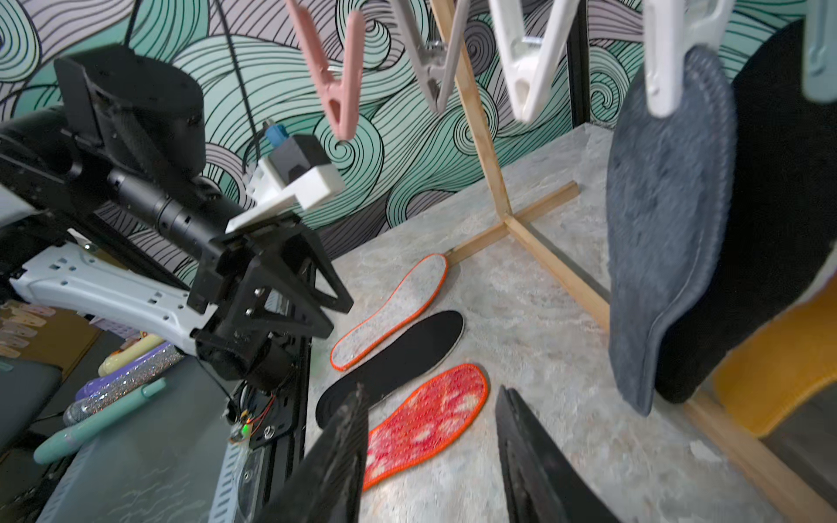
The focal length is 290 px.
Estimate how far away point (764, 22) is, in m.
0.365
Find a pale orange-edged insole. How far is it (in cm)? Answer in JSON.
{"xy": [420, 286], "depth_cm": 52.8}
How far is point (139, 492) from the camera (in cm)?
45.8
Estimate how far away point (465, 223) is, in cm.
61.1
